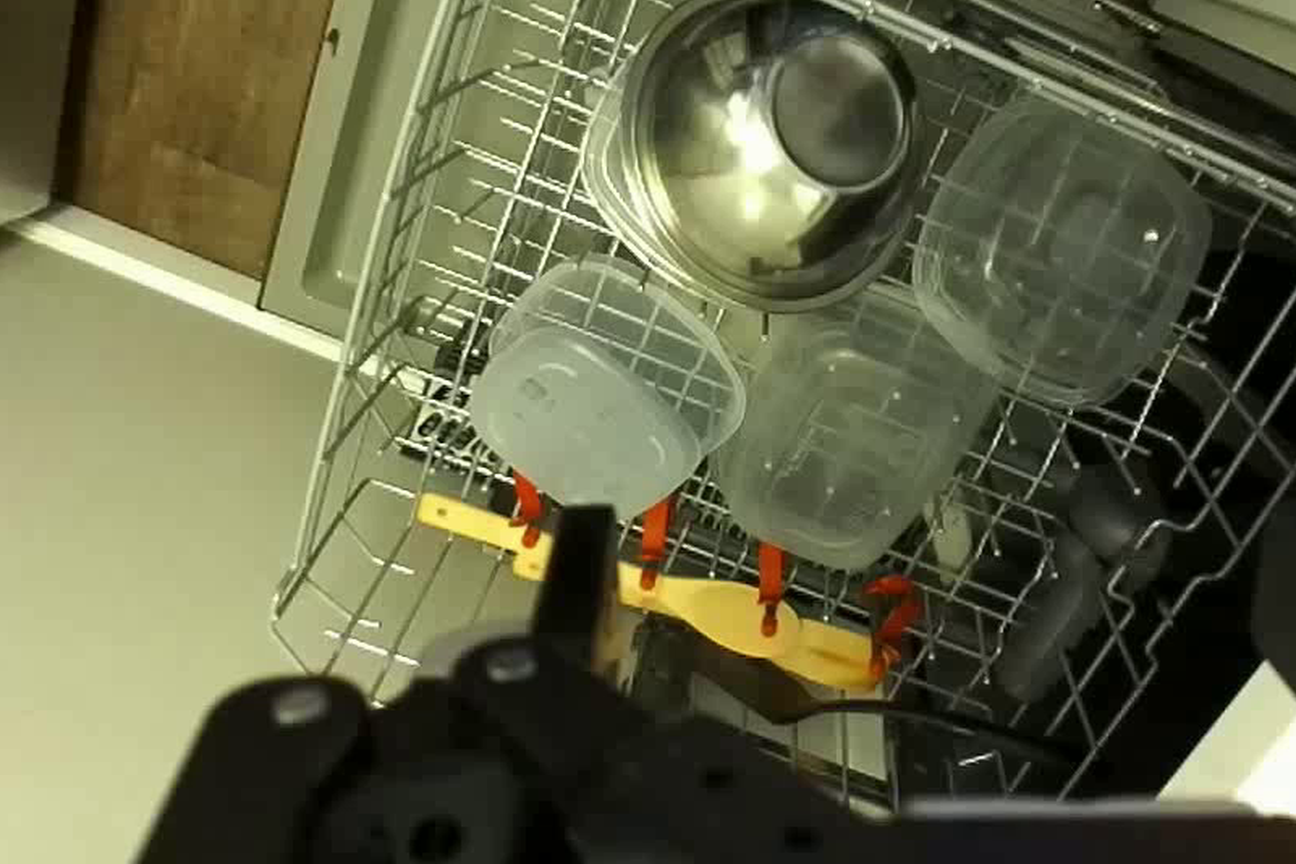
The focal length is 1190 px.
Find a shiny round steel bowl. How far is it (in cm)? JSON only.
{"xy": [766, 157], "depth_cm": 64.1}
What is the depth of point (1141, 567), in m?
0.767
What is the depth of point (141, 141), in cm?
151.4
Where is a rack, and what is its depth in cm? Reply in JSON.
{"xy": [1212, 427], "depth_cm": 75.4}
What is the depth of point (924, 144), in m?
0.663
